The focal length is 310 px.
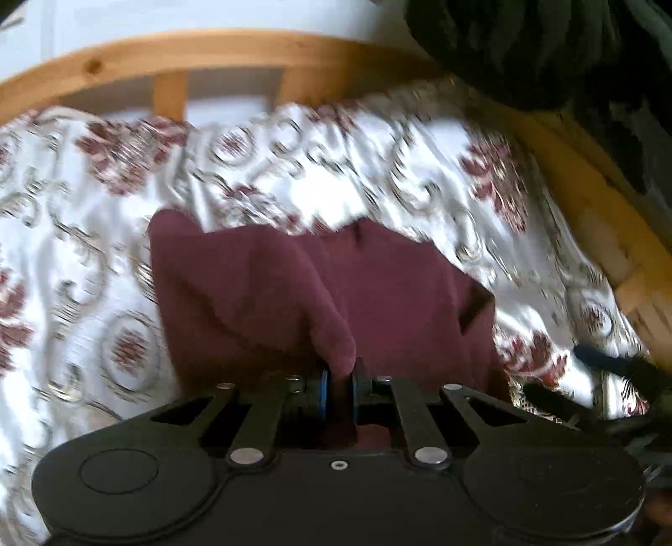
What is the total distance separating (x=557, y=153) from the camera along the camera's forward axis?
15.67 inches

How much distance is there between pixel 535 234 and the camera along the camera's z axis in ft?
1.32

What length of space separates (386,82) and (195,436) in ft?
1.84

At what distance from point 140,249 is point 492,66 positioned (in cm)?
40.4

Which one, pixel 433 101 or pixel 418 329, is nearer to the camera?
pixel 418 329

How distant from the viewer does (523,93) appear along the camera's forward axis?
26.7 cm

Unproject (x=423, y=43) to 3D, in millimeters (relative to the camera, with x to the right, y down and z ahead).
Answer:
(94, -277, 263)

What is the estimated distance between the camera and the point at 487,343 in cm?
29.7

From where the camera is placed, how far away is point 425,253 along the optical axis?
0.32 metres

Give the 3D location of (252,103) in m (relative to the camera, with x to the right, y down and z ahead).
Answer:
(-0.134, -0.287, 0.409)

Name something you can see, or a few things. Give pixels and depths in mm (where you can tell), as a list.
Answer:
- floral bedspread (328, 168): 359 mm
- dark bulky fabric mass (546, 51)
- small maroon garment (261, 286)
- wooden bed rail (219, 55): 305 mm

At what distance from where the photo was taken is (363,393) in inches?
4.08

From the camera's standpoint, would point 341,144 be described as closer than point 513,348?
No

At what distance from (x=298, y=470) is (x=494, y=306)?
0.30m

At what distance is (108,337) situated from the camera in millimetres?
219

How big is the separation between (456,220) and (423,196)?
50mm

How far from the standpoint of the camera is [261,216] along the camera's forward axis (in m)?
0.30

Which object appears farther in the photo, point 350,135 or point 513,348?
point 350,135
